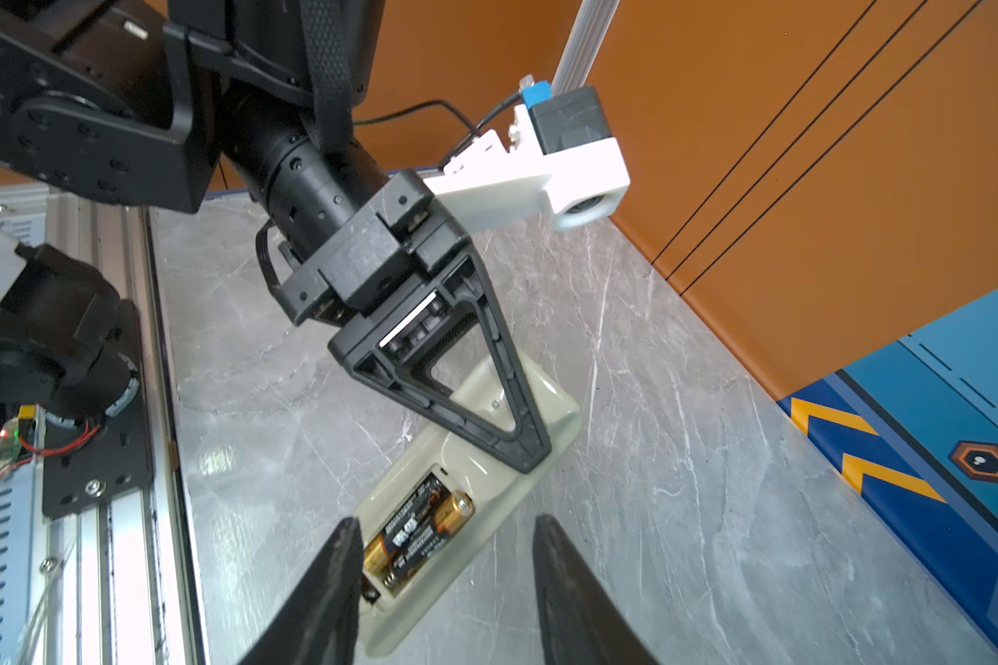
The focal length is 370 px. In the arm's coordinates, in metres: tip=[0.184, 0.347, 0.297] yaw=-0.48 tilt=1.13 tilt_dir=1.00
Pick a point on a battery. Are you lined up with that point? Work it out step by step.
Battery: at (451, 516)
Going straight down, the gripper lands at: (414, 569)
Error right in the picture ≈ 0.011 m
Error up in the picture ≈ 0.015 m
Picture right, in the arm's axes = (cos(yaw), sin(yaw)) = (cos(-0.48), sin(-0.48)) = (0.887, -0.462)
Picture up, in the arm's axes = (-sin(yaw), cos(yaw)) = (0.462, 0.887)
Move = error right * picture right + error up * picture up = 0.011 * (0.887, -0.462) + 0.015 * (0.462, 0.887) = (0.017, 0.008) m
Target = tip + move = (0.184, 0.347) + (0.017, 0.008) = (0.201, 0.355) m
Distance to move = sqrt(0.017^2 + 0.008^2) = 0.019 m
Lined up (within 0.02 m)? 0.019 < 0.02, so yes
